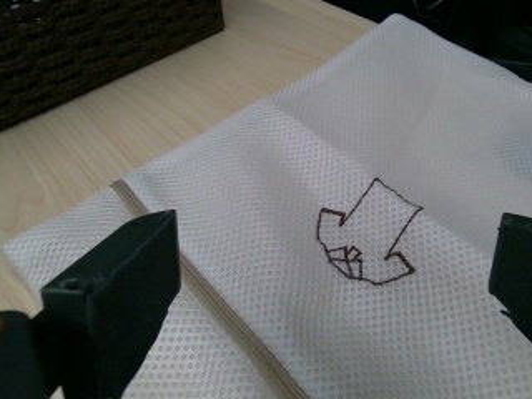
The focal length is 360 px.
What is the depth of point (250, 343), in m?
0.173
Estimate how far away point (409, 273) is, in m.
0.196
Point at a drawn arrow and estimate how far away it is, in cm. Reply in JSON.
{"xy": [359, 236], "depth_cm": 21.0}
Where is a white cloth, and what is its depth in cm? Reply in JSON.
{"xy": [409, 115], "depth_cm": 28.5}
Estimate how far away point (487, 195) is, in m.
0.234
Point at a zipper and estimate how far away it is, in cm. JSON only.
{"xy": [278, 378], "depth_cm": 16.1}
